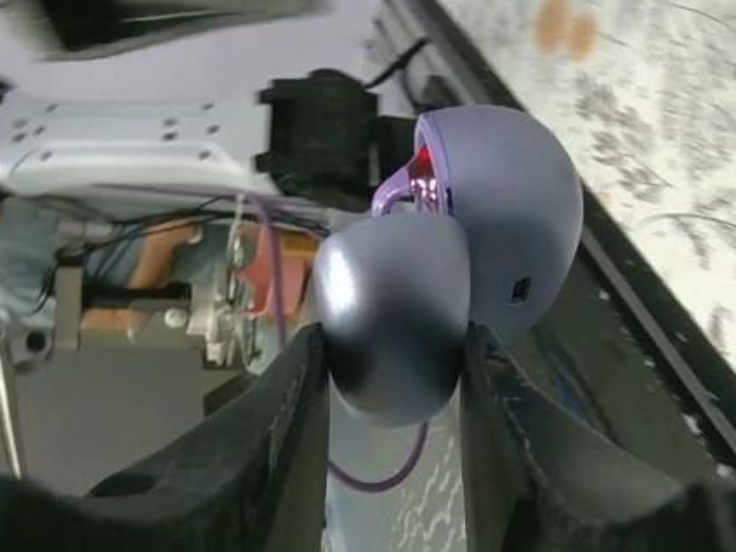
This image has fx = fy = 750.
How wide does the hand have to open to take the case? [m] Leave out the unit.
0.024
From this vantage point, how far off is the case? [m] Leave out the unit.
0.119
